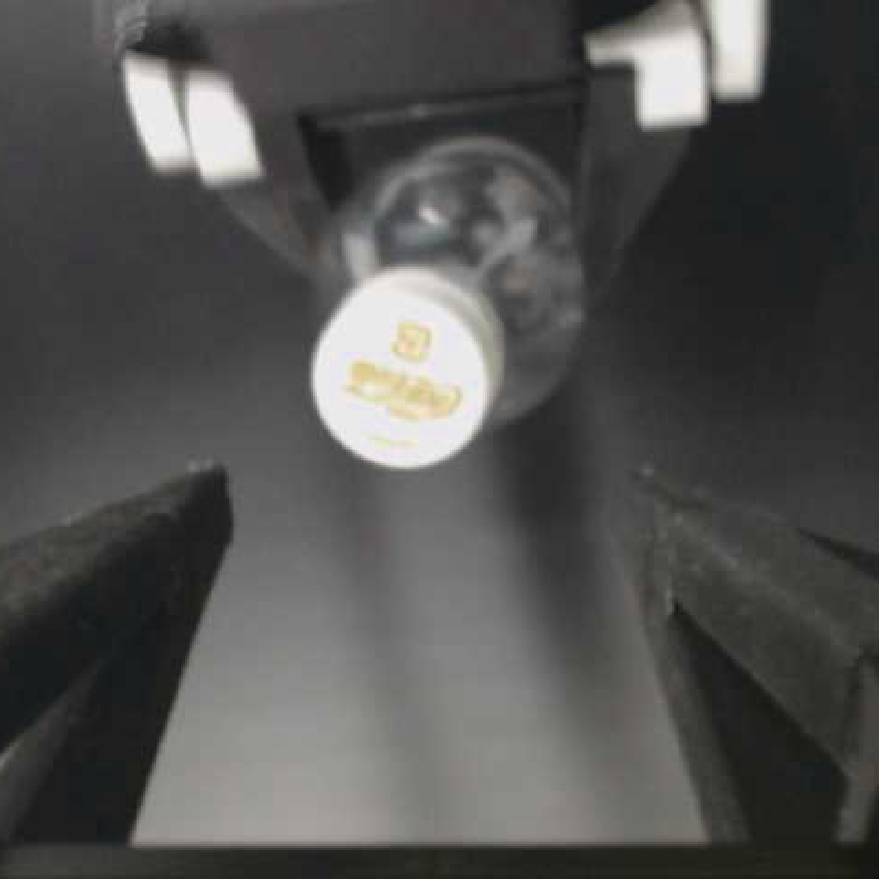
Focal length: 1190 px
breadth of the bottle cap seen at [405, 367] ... 1.3 in.
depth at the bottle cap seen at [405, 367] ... 8.2 in.
